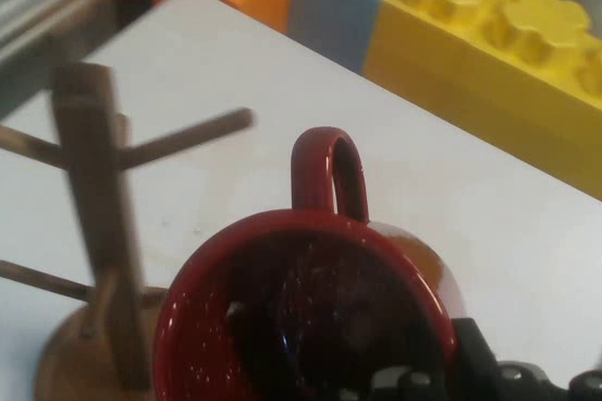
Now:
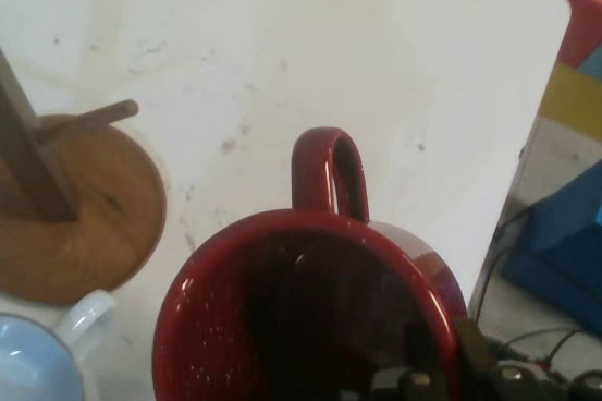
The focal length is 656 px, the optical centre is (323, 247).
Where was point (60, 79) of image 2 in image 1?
[161, 256]
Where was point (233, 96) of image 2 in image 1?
hidden
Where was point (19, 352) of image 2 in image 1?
out of view
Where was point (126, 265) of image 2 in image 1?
out of view
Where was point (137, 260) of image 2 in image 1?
out of view
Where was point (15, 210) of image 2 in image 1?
[97, 372]
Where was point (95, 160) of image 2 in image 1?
hidden
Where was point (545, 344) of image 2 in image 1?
out of view
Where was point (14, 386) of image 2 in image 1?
out of view
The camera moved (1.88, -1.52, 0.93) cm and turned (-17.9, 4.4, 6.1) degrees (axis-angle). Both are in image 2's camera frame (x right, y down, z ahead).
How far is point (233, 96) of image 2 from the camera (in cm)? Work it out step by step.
Match in image 1: hidden, so can't triangulate
Estimated depth ≈ 56.9 cm
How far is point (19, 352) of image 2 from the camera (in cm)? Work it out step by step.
Match in image 1: out of view, so can't triangulate
Estimated depth ≈ 45.5 cm
